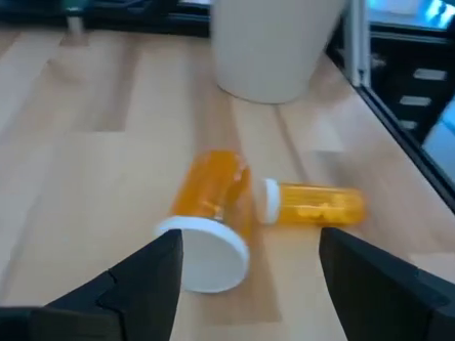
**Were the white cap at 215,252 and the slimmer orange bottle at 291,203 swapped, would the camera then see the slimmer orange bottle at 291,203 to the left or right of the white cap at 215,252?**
left

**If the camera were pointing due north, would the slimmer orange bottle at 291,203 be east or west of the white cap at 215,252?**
east

